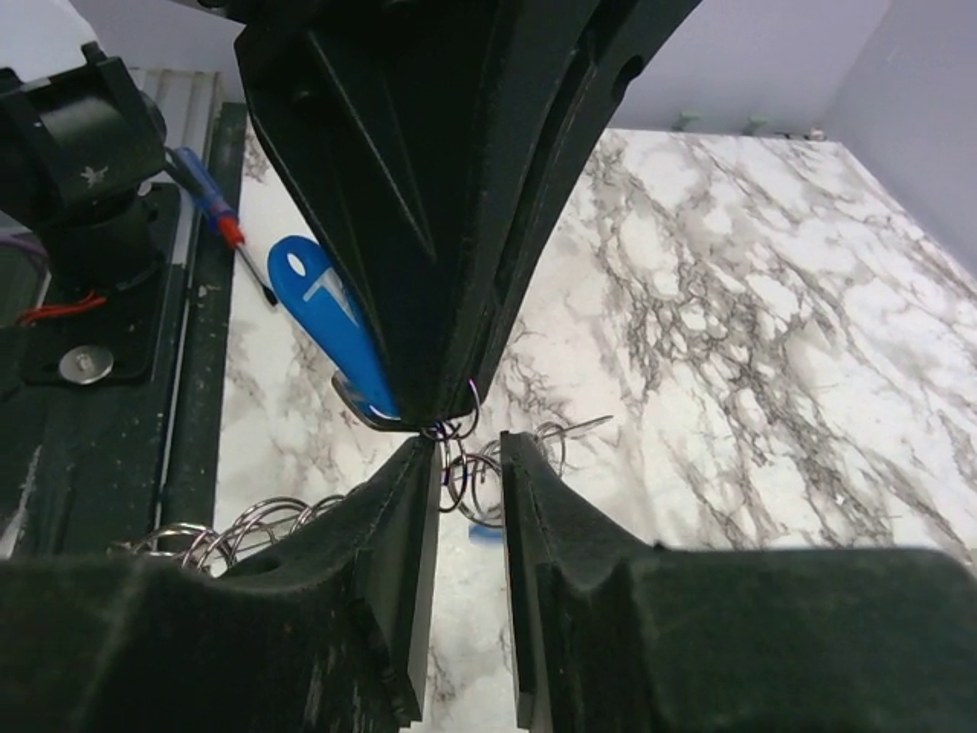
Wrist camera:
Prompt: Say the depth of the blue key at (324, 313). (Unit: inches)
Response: 5.0 inches

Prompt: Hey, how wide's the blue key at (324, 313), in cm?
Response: 1.1 centimetres

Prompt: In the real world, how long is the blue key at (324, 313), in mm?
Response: 45 millimetres

